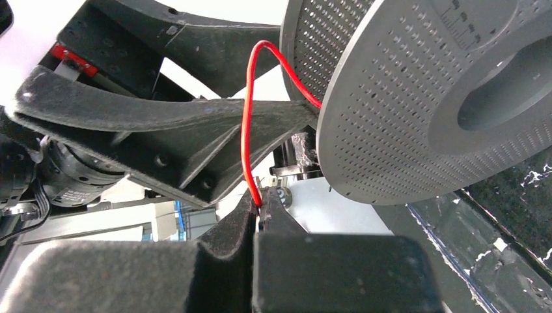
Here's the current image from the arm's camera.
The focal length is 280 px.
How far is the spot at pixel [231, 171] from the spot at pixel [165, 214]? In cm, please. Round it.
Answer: 95 cm.
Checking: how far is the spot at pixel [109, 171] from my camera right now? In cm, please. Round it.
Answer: 18 cm.
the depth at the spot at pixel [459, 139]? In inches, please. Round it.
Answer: 6 in.
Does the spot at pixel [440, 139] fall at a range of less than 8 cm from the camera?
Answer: No.
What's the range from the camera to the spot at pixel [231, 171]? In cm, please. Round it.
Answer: 16 cm.
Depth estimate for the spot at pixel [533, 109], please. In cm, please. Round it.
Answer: 15 cm.
